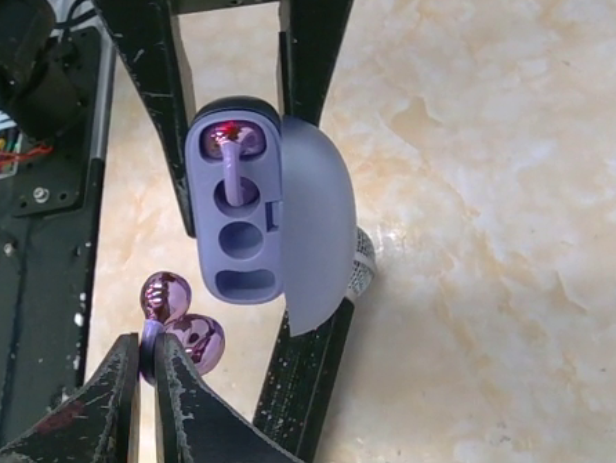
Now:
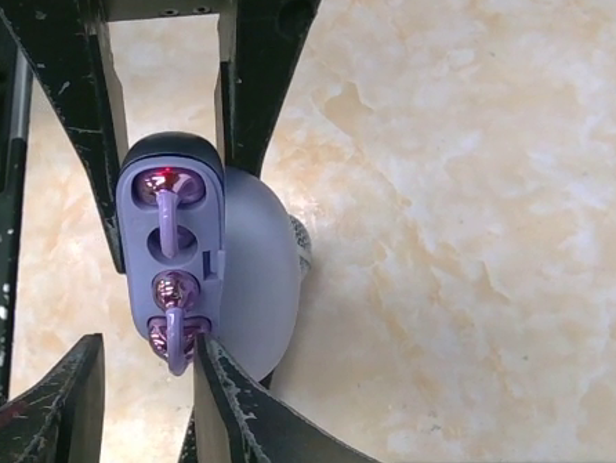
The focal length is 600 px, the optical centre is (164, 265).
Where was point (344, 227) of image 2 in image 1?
[410, 238]
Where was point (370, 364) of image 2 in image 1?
[436, 373]
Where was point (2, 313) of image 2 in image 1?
[78, 320]
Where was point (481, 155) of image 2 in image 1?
[554, 164]
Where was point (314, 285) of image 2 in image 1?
[378, 294]
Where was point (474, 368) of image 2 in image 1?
[546, 379]
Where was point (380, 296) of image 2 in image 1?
[447, 306]
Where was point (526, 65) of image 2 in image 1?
[604, 73]
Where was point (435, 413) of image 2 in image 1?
[504, 424]
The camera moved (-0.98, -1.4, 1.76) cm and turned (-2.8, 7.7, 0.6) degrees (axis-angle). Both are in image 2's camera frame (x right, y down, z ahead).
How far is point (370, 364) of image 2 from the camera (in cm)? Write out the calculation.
Match in image 1: (436, 373)
Lens distortion: small
Corrected for the turn = (436, 373) rotated by (2.8, -7.7, -0.6) degrees = (343, 336)
Shift in y = 336 - 364 = -28 px
Pixels from centre = 336 - 265 = 71 px
Depth = (focal length * move down - pixels from centre * move ahead) / shift = (600 * (-1.4) - 71 * 1.76) / (-28) = (-840 - 124.96) / (-28) = -964.96 / (-28) = 34.5 cm
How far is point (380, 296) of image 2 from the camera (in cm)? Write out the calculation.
Match in image 1: (447, 306)
Lens distortion: small
Corrected for the turn = (447, 306) rotated by (2.8, -7.7, -0.6) degrees = (354, 273)
Shift in x = 354 - 380 = -26 px
Pixels from centre = 354 - 164 = 190 px
Depth = (focal length * move right - pixels from centre * move ahead) / shift = (600 * (-0.98) - 190 * 1.76) / (-26) = (-588 - 334.4) / (-26) = -922.4 / (-26) = 35.5 cm
